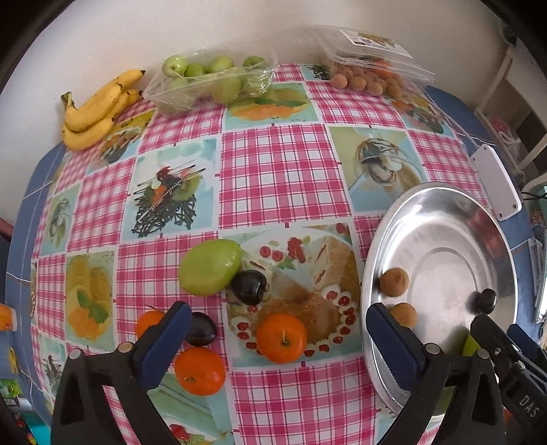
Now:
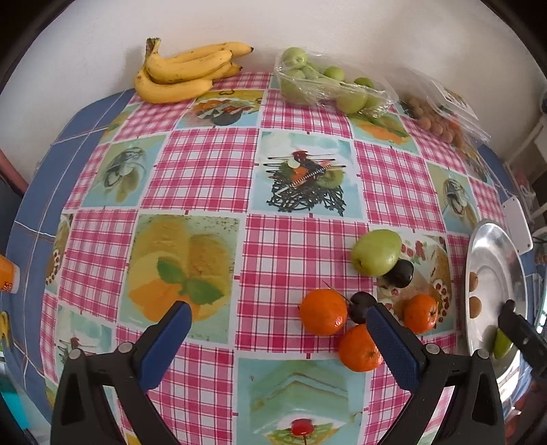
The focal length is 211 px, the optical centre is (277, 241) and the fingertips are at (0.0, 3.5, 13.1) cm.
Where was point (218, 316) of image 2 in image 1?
[108, 332]
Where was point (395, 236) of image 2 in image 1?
[230, 243]
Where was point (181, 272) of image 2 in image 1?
[88, 300]
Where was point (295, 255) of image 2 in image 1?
[148, 277]
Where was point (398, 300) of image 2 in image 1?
[258, 318]
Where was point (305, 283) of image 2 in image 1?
[155, 303]
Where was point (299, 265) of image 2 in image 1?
[151, 286]
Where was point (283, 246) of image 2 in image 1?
[140, 270]
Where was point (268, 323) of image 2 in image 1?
[134, 338]
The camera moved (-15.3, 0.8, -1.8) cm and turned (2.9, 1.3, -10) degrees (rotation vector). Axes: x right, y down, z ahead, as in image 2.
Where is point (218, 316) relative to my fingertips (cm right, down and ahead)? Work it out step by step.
Same point in image 1: (108, 332)
Lens distortion: too large to triangulate
Depth by eye ≈ 16.7 cm
Right of the camera ≈ -5.0 cm
Down from the camera ≈ 6.5 cm
Offset = (right, down, depth) - fingertips = (-5.0, 6.5, 16.7) - (0.0, 3.5, 13.1) = (-5.0, 3.0, 3.6) cm
Would the fingertips close on that exact spot? no
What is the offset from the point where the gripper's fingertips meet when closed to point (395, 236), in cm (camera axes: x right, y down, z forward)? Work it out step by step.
Same point in image 1: (230, 243)
Lens distortion: too large to triangulate
Depth by eye ≈ 17.0 cm
Right of the camera ≈ 10.8 cm
Down from the camera ≈ -0.4 cm
Offset = (right, down, depth) - fingertips = (10.8, -0.4, 17.0) - (0.0, 3.5, 13.1) = (10.8, -3.9, 3.9) cm
Would the fingertips close on that exact spot? no
